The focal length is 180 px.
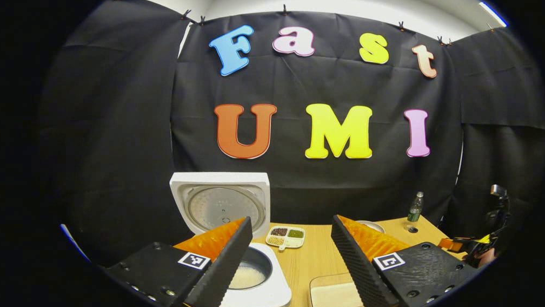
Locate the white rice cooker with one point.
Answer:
[256, 301]

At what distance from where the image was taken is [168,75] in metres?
0.697

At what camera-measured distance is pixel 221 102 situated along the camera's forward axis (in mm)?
804

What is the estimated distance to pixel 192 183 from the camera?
325 millimetres

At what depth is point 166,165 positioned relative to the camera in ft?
2.474

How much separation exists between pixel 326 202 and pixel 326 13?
3.878ft

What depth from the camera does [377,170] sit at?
736 millimetres

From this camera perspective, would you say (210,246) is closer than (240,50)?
Yes

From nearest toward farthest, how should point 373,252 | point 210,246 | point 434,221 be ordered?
point 373,252 → point 210,246 → point 434,221

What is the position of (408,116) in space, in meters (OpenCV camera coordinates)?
(0.685, -0.207, 0.659)

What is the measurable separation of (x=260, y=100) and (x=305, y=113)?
0.742 ft

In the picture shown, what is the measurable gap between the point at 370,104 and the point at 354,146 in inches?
9.86

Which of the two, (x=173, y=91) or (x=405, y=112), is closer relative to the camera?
(x=405, y=112)

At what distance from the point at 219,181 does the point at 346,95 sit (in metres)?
0.712

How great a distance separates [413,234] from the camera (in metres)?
0.474

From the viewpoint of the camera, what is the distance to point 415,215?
48.2cm

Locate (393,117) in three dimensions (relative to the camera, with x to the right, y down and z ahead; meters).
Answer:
(0.598, -0.202, 0.690)

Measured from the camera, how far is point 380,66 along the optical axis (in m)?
0.649
